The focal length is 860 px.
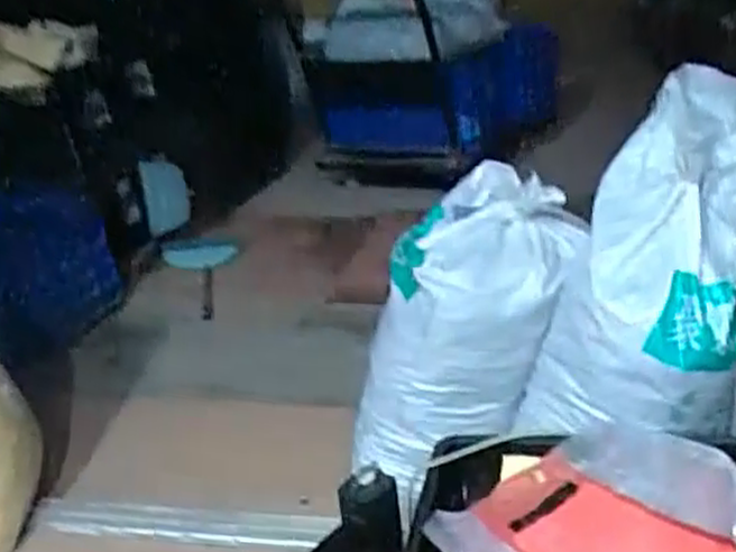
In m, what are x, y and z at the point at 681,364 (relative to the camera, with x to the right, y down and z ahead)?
(0.391, 0.109, 1.033)

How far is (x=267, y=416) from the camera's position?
189.6 cm

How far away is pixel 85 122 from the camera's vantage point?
8.905 feet

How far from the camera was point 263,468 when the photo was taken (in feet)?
6.201

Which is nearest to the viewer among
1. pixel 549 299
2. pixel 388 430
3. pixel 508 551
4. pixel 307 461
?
pixel 508 551

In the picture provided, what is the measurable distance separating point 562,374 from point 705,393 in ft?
0.648

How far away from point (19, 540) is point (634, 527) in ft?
3.645

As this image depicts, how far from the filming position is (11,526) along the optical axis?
1.510 m

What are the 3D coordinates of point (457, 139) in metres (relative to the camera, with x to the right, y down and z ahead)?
(0.286, -0.421, 2.704)

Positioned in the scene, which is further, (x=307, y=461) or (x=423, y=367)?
(x=307, y=461)

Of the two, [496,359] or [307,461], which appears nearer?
[496,359]

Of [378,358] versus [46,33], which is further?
[46,33]

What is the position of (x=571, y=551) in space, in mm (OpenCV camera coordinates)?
(216, 290, 870)

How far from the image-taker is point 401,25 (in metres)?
2.460

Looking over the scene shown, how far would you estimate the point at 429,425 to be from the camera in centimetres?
128.3

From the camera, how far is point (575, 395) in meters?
1.127

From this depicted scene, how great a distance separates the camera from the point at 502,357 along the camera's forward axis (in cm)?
121.2

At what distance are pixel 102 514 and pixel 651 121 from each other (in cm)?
110.8

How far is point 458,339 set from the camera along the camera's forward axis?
1.212 meters

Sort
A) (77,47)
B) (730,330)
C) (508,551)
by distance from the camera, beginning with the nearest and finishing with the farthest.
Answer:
(508,551) → (730,330) → (77,47)

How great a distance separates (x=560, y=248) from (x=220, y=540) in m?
0.748

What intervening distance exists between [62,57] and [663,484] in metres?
2.306

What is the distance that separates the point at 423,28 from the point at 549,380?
54.35 inches
